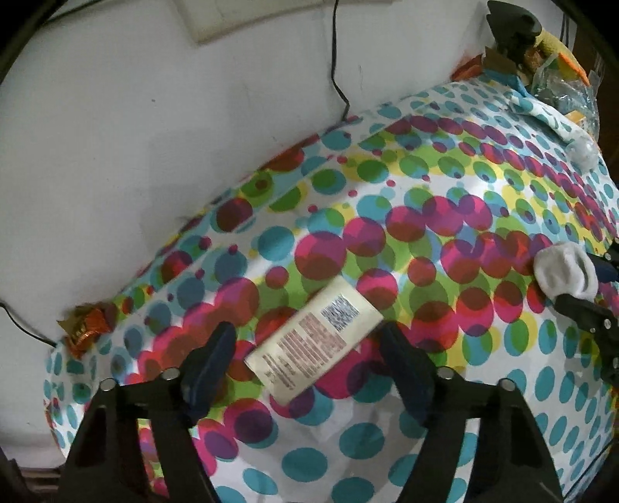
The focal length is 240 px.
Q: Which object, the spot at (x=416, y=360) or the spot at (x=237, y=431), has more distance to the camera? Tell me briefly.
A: The spot at (x=237, y=431) is deeper.
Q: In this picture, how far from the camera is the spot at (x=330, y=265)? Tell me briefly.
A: Approximately 14.2cm.
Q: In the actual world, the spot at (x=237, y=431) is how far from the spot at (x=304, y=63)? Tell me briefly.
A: My estimate is 24.1cm.
